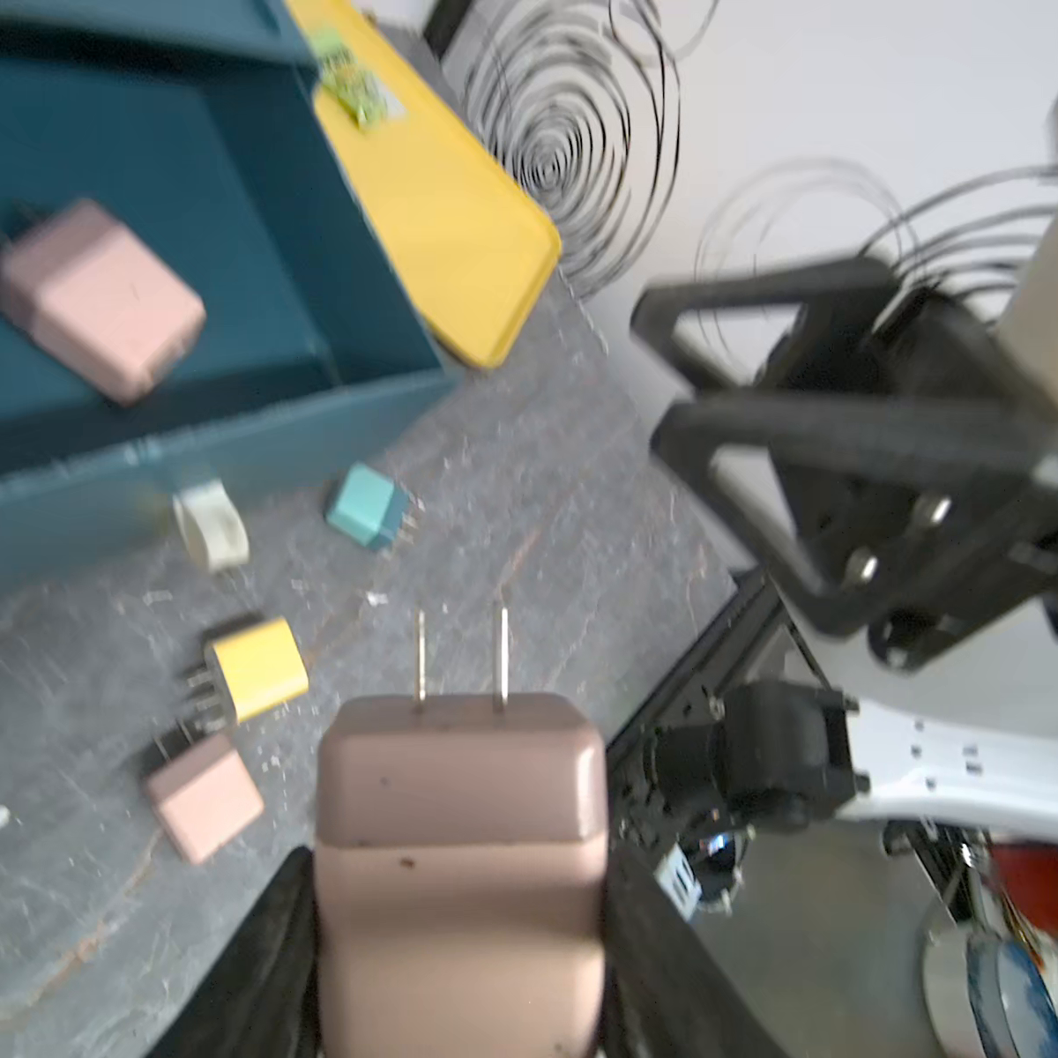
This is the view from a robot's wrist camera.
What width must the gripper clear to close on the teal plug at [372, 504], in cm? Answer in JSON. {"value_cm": 5.0}
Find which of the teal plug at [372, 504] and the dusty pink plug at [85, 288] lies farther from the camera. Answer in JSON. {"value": "teal plug"}
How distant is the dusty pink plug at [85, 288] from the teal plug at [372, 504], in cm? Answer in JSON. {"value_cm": 23.2}
